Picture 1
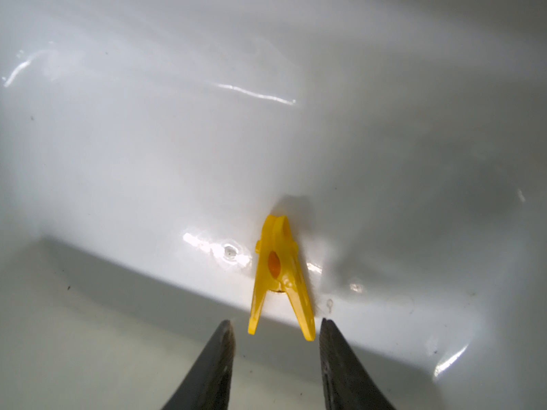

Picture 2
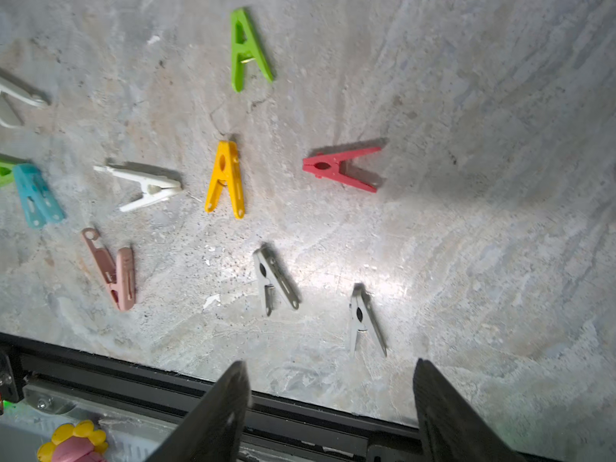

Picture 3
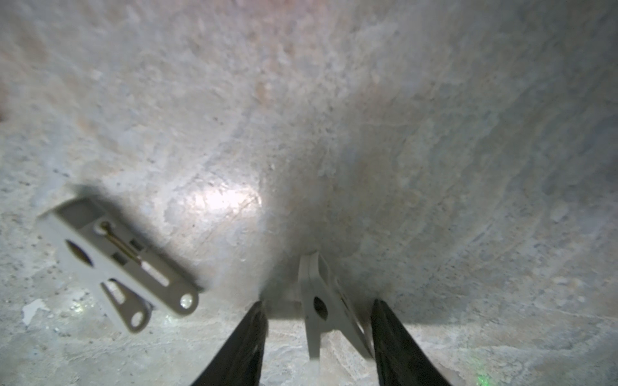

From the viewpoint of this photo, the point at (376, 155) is 0.073 metres away.
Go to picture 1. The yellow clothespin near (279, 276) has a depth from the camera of 0.096 metres.
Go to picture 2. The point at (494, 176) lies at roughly 0.171 metres from the camera.
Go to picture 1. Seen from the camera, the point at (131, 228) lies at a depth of 0.114 metres.
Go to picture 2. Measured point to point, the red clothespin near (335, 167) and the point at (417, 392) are 0.136 metres apart.
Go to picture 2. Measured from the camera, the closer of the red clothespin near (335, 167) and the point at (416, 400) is the point at (416, 400).
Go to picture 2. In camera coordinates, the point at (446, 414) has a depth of 0.069 metres.
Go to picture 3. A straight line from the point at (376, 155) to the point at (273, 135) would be 0.035 metres long.
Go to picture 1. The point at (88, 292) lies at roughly 0.136 metres from the camera.
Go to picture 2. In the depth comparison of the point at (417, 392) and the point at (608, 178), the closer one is the point at (417, 392).
